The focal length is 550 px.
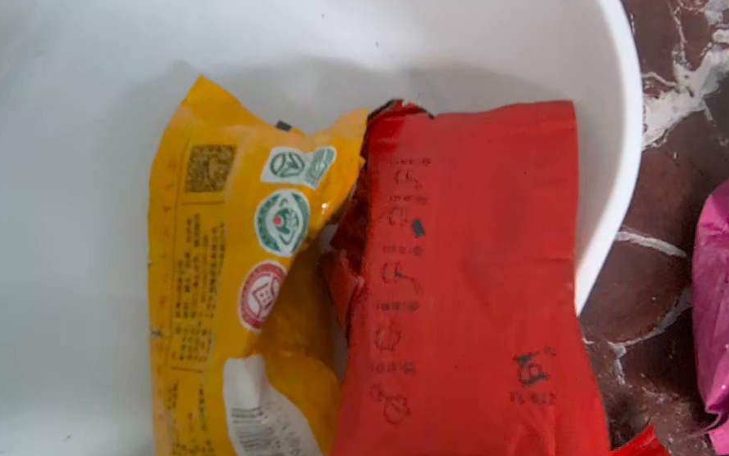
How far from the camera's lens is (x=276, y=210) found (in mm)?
128

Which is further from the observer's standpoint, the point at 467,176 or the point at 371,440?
the point at 467,176

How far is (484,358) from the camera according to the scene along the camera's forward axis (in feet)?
0.36

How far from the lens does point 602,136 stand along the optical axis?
0.14 metres

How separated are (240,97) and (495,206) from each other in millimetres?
88

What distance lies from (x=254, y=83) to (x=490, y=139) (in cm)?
7.6

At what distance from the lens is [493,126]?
14.6 centimetres

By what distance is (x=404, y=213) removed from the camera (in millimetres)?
134

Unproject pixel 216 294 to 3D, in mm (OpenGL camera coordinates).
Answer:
(-34, -15, -126)

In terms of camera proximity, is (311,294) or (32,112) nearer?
(311,294)

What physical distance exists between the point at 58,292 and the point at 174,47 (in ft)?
0.24

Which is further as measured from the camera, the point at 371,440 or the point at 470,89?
the point at 470,89

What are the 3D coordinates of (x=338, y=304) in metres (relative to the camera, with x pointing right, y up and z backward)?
(-0.006, -0.018, -0.131)

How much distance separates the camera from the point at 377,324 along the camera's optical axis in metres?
0.12

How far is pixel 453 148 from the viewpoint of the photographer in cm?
14.3

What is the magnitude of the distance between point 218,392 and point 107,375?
0.06 meters

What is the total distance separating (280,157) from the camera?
0.447 feet

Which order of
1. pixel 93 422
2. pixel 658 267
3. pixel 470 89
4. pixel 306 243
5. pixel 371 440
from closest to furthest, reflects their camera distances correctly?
pixel 371 440, pixel 306 243, pixel 93 422, pixel 470 89, pixel 658 267

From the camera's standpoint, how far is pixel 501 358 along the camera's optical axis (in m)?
0.11

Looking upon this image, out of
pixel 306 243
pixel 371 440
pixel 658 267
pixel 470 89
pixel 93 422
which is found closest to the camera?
pixel 371 440

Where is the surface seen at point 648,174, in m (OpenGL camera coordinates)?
(0.111, 0.018, -0.218)

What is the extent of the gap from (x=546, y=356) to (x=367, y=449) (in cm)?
4.1
